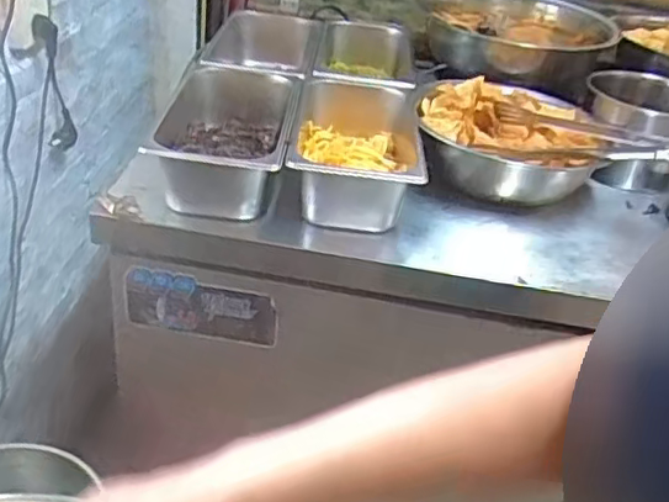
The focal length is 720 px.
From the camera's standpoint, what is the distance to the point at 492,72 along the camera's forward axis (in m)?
1.206

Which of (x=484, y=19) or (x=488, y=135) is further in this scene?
(x=484, y=19)

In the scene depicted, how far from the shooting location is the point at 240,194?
34.92 inches

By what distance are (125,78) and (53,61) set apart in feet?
0.995

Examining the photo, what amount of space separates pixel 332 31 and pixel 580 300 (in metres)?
0.716

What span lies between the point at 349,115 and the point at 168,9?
620mm

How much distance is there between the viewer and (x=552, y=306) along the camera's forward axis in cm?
89.3

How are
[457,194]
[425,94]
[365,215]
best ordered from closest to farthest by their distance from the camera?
[365,215] < [457,194] < [425,94]

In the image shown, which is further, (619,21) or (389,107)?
(619,21)

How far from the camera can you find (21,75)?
1.047m

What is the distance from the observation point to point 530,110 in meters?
1.129

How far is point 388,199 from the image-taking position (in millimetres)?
898

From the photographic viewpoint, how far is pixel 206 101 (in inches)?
42.73

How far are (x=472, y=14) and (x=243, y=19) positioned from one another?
45.3cm

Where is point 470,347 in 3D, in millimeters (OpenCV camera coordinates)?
(184, 131, 976)

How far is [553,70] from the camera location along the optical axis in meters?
1.205

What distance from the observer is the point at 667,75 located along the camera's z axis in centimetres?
122.5

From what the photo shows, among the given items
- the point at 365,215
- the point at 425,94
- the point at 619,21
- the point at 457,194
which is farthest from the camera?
the point at 619,21

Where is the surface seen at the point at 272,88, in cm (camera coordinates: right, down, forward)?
(-9.3, -24.5, 108.9)

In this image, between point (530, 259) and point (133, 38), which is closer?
point (530, 259)

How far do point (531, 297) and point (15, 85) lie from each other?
77.7 centimetres

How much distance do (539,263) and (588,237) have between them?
0.382ft

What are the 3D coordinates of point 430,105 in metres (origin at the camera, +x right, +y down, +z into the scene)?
(0.145, -0.220, 1.102)
